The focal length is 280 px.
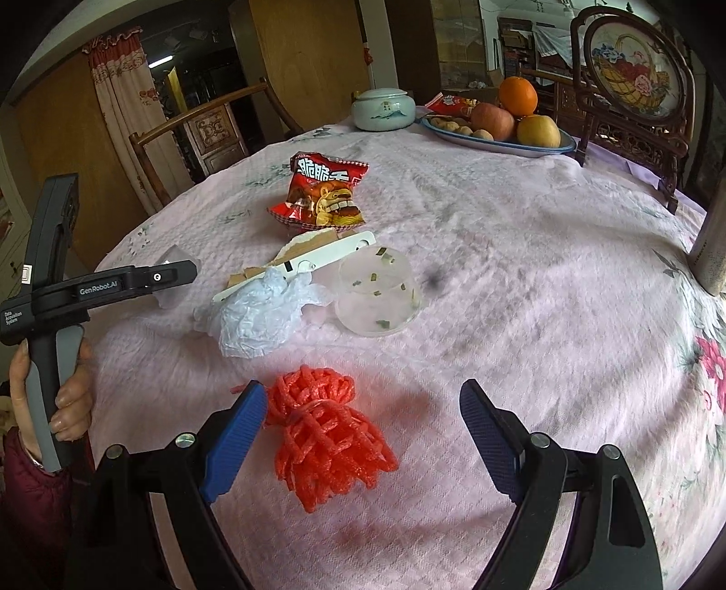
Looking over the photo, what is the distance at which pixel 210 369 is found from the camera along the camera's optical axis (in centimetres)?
16.5

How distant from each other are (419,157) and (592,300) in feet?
0.997

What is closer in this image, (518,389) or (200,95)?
(518,389)

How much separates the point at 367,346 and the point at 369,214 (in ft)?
0.482

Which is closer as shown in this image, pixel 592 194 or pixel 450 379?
pixel 450 379

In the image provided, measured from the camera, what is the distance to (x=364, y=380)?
0.147 metres

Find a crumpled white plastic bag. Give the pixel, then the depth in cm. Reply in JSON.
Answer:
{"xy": [259, 313], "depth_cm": 12.0}

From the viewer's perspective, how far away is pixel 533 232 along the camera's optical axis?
21.0 cm

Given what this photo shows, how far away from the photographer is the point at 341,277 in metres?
0.164

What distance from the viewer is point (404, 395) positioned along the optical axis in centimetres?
13.8

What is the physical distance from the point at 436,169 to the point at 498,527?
1.181 ft

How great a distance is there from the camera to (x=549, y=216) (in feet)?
0.735

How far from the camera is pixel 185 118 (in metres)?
0.607

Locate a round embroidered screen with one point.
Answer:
(631, 77)

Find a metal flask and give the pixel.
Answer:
(713, 254)

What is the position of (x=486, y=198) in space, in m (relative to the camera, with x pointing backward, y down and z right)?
(-0.255, -0.116, 0.127)

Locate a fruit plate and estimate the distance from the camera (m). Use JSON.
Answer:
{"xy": [504, 141], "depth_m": 0.366}

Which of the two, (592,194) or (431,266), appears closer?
(431,266)

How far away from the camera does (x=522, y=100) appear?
0.306 metres

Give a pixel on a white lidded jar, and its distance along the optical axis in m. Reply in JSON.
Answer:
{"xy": [384, 109], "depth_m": 0.448}

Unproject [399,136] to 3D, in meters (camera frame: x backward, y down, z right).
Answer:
(-0.434, -0.312, 0.063)

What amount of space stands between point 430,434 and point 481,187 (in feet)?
0.876

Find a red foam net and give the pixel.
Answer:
(327, 431)
